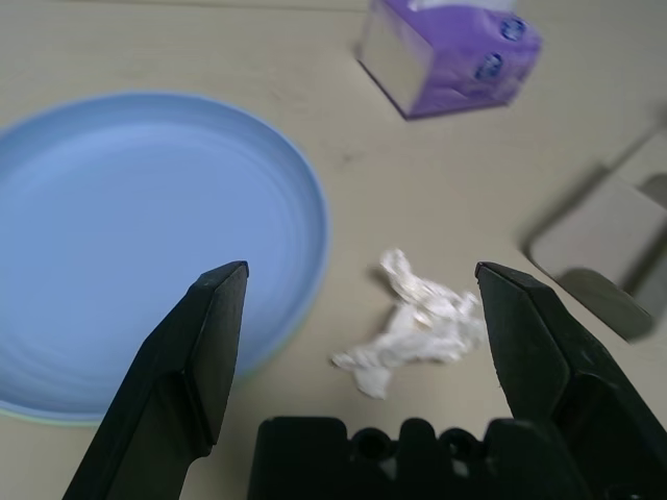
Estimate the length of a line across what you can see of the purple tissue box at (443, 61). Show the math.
Real span ≈ 14.9 cm
Edge pixels: (359, 53), (530, 71)
Apparent span = √((530 - 359)² + (71 - 53)²) = 172 px
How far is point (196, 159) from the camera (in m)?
0.248
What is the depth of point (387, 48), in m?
0.335
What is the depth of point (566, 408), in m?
0.079
